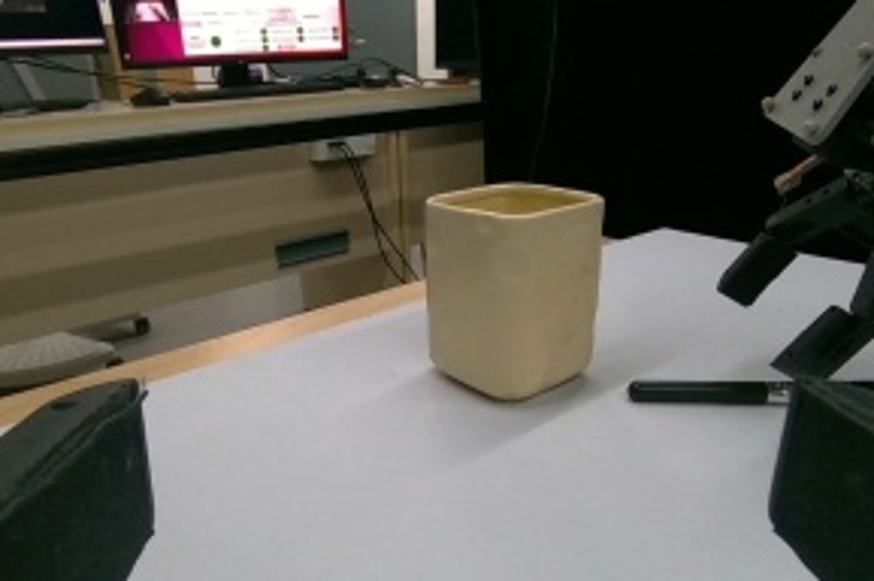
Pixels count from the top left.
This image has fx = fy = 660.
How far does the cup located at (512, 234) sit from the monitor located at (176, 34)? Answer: Approx. 165.6 cm
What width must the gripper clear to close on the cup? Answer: Approx. 9.7 cm
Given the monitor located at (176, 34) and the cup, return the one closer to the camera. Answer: The cup
